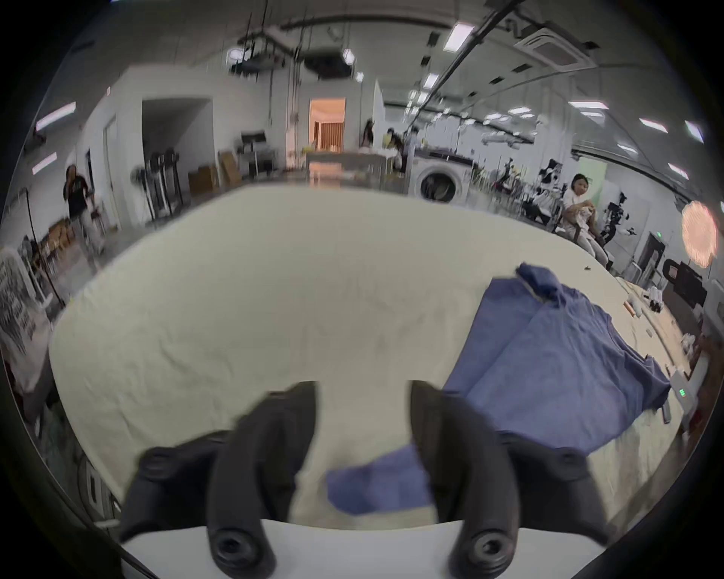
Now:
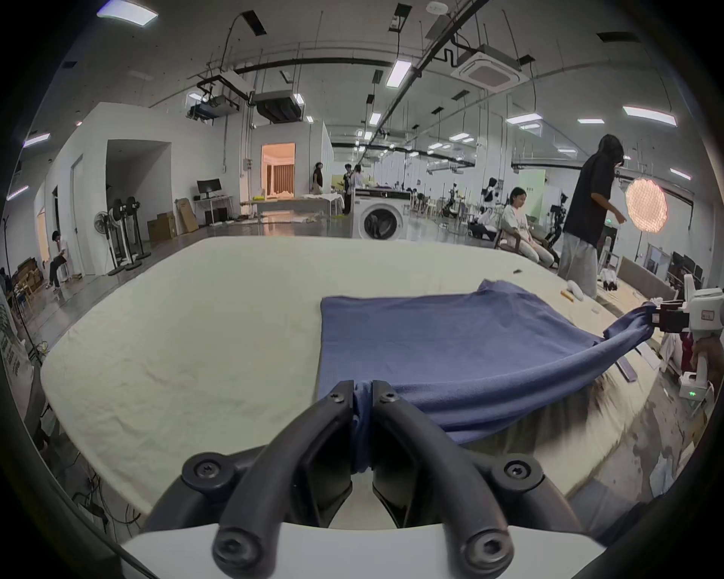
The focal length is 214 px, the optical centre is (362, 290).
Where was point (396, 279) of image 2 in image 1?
[478, 253]
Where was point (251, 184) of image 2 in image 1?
[298, 138]
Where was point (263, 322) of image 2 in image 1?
[325, 290]
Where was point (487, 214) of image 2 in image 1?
[543, 196]
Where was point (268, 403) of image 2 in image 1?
[341, 419]
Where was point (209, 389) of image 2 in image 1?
[250, 389]
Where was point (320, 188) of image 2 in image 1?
[371, 145]
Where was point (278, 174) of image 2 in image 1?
[326, 130]
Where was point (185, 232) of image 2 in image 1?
[227, 182]
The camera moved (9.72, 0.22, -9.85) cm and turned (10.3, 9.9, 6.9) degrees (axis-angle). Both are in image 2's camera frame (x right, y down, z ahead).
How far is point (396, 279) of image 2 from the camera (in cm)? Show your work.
Match in image 1: (478, 253)
Lens distortion: too large to triangulate
Depth by eye ≈ 64.2 cm
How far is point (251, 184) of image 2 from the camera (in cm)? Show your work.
Match in image 1: (298, 138)
Lens distortion: too large to triangulate
Depth by eye ≈ 585.2 cm
